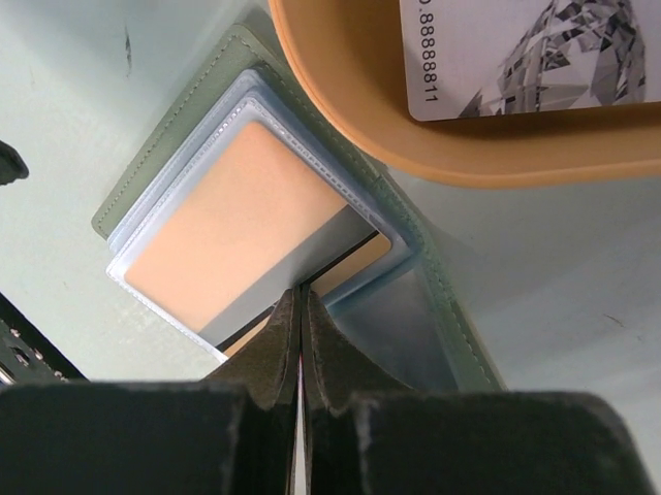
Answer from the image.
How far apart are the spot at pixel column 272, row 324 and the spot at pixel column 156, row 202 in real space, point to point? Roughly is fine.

6 cm.

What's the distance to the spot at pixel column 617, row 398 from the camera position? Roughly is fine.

14 cm.

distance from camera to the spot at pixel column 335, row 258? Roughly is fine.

13 cm.

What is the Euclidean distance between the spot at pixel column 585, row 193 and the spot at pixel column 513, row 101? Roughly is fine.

4 cm.

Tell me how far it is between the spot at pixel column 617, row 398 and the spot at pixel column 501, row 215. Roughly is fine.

7 cm.

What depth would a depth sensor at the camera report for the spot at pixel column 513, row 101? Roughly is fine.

9 cm.

